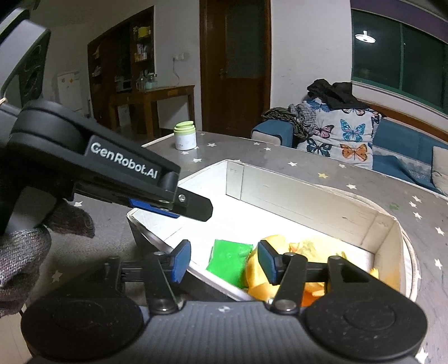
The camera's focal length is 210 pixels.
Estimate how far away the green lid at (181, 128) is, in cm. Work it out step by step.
True span ≈ 5.8 cm
Edges: (174, 130), (194, 126)
Span in pixels = √((194 - 174)² + (130 - 126)²) = 20 px
Distance from the camera = focal length × true span / span in pixels = 210 × 5.8 / 20 = 60.9 cm
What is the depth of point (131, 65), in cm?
268.2
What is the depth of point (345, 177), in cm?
43.9
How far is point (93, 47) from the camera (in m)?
2.88
